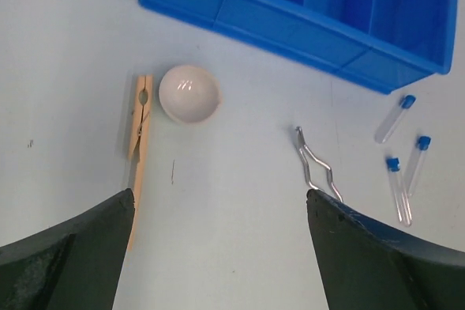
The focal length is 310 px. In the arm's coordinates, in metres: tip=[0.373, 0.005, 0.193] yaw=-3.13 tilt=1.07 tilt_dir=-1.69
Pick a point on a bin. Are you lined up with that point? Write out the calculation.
Bin: pixel (299, 39)
Where the gripper would land if lowered straight down: (180, 206)
Gap right in the picture ≈ 0.121 m
Gap up in the picture ≈ 0.180 m
Picture right, in the arm's axes = (cos(yaw), sin(yaw)) = (cos(-3.13), sin(-3.13)) = (-1.000, -0.012)
Picture up, in the arm's axes = (-sin(yaw), cos(yaw)) = (0.012, -1.000)
Move = gap right × picture right + gap up × picture up = 0.121 × (-1.000, -0.012) + 0.180 × (0.012, -1.000) = (-0.119, -0.181) m
Goal = tip + move = (0.373, 0.005) + (-0.119, -0.181) = (0.254, -0.176) m
Length of the move = √((-0.119)² + (-0.181)²) = 0.217 m
Lined up (within 0.02 m)? 0.217 ≥ 0.02, so no
